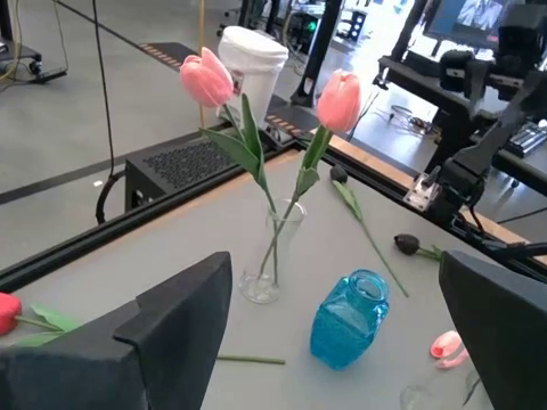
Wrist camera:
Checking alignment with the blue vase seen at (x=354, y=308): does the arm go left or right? Right.
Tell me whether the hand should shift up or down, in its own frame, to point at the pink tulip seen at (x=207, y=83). Up.
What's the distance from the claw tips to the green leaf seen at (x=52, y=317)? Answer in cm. 39.5 centimeters.
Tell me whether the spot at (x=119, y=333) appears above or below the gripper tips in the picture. Below.
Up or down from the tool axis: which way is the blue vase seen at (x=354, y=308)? Down.
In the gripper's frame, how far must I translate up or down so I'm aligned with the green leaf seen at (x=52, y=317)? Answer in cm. Down 18.2 centimeters.
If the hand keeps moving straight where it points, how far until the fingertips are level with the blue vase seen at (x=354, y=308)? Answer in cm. 23.6 centimeters.
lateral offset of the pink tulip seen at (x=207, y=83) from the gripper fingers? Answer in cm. Left 8.1 centimeters.
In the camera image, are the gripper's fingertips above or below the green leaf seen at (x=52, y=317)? Above.
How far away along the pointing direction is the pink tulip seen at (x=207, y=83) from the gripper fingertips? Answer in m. 0.200 meters.
